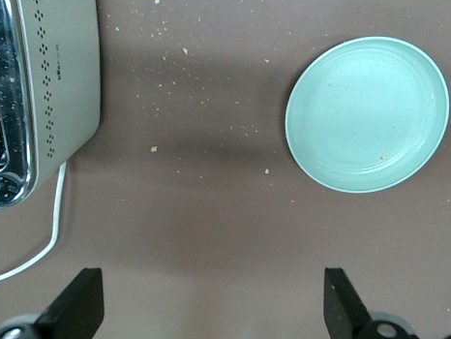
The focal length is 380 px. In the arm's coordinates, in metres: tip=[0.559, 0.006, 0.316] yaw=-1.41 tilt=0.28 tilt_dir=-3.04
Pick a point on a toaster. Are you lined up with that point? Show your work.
Toaster: pixel (13, 45)
Spot straight below the gripper: (233, 89)
Error right in the image ≈ -0.154 m
Error up in the image ≈ 0.083 m
Image right, in the arm's axes = (cos(yaw), sin(yaw)) = (cos(-1.41), sin(-1.41)) = (0.160, -0.987)
Image up, in the arm's axes = (-sin(yaw), cos(yaw)) = (0.987, 0.160)
Move = error right · image right + error up · image up = -0.154 · (0.160, -0.987) + 0.083 · (0.987, 0.160) = (0.057, 0.165) m
Goal = tip + move = (0.559, 0.006) + (0.057, 0.165) = (0.616, 0.171) m
Length of the move = √(0.057² + 0.165²) = 0.175 m
Lined up (within 0.02 m)? 0.175 ≥ 0.02, so no
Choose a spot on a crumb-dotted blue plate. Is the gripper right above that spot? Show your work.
Crumb-dotted blue plate: pixel (369, 105)
Spot straight below the gripper: (233, 89)
Error right in the image ≈ 0.170 m
Error up in the image ≈ -0.022 m
Image right, in the arm's axes = (cos(yaw), sin(yaw)) = (cos(-1.41), sin(-1.41)) = (0.160, -0.987)
Image up, in the arm's axes = (-sin(yaw), cos(yaw)) = (0.987, 0.160)
Move = error right · image right + error up · image up = 0.170 · (0.160, -0.987) + (-0.022) · (0.987, 0.160) = (0.005, -0.171) m
Goal = tip + move = (0.559, 0.006) + (0.005, -0.171) = (0.564, -0.165) m
Length of the move = √(0.005² + (-0.171)²) = 0.171 m
Lined up (within 0.02 m)? 0.171 ≥ 0.02, so no
